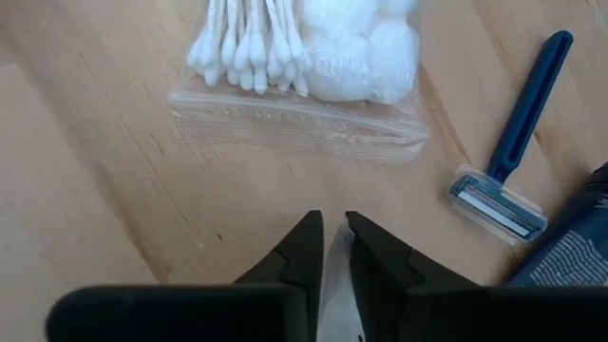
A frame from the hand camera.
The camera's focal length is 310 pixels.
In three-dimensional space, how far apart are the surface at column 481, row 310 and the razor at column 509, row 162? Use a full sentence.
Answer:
As the crow flies, the surface at column 481, row 310 to the razor at column 509, row 162 is 13.2 cm.
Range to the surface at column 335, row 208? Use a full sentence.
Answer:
From the viewpoint of this photo, the surface at column 335, row 208 is 12.2 cm away.
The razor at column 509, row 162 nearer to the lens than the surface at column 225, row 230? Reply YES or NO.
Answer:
NO.
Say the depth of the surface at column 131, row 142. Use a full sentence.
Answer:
From where the picture was taken, the surface at column 131, row 142 is about 10.1 cm away.
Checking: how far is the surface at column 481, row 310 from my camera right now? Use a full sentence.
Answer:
The surface at column 481, row 310 sits 3.6 cm from the camera.
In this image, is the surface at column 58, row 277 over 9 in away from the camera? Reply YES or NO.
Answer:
NO.
